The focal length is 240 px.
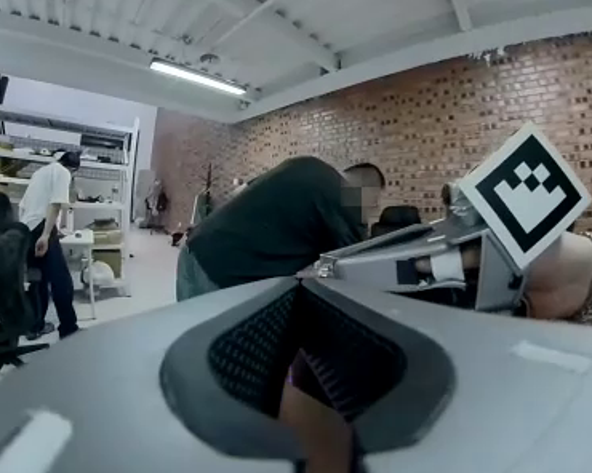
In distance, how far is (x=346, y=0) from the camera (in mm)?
1580

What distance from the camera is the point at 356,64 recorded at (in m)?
2.40

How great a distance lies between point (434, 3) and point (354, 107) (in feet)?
4.90

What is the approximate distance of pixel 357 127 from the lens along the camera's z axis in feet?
8.28

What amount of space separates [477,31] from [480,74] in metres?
0.54

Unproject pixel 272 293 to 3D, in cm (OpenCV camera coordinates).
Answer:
(-1.0, 2.4, 10.6)

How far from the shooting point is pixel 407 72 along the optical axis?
81.79 inches

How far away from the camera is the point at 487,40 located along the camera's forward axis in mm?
1486

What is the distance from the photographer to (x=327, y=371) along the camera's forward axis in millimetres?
107

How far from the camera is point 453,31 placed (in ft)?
5.42

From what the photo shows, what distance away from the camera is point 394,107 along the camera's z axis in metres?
2.23

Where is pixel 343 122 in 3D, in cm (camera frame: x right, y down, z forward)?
(58.3, -134.5, 262.7)

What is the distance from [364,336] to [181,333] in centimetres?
6.0

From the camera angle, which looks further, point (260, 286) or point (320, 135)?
point (320, 135)

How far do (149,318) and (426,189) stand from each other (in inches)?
97.63

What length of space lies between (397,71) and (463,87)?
0.76 meters

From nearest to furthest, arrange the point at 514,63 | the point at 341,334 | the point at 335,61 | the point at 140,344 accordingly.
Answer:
1. the point at 140,344
2. the point at 341,334
3. the point at 514,63
4. the point at 335,61

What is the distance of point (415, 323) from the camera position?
8.2cm

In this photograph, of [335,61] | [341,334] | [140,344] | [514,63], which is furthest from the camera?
[335,61]

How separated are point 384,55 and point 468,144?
4.747 ft

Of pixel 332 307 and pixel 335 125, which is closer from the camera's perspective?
pixel 332 307

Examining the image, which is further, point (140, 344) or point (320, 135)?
point (320, 135)

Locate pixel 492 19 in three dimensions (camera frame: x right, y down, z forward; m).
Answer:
(2.162, -2.053, 1.398)
